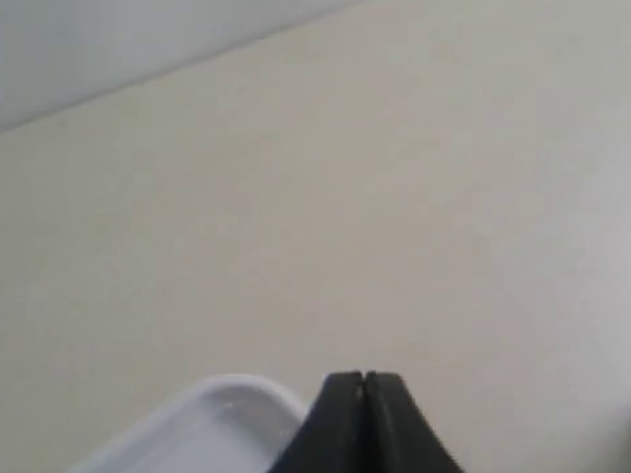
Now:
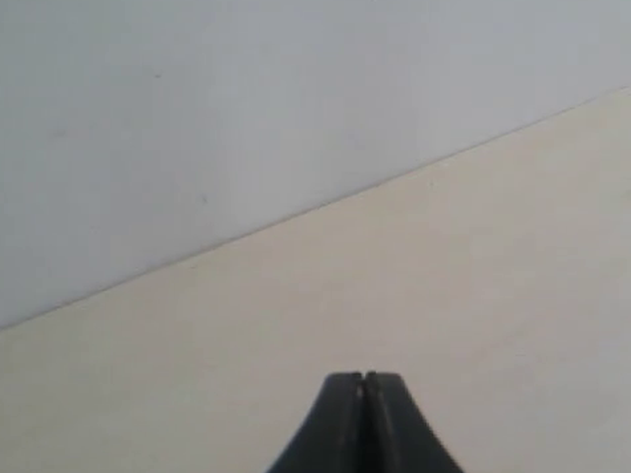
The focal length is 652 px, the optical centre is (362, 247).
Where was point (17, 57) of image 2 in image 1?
out of view
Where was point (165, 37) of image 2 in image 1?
out of view
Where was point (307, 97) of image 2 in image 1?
out of view
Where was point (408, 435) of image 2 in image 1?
on the gripper
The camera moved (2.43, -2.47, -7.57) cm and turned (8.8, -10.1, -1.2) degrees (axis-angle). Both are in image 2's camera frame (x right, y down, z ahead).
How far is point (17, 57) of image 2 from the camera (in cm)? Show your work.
Match in image 1: out of view, so can't triangulate
Estimated depth ≈ 37.6 cm
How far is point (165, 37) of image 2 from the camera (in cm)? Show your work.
Match in image 1: out of view, so can't triangulate
Estimated depth ≈ 41.4 cm
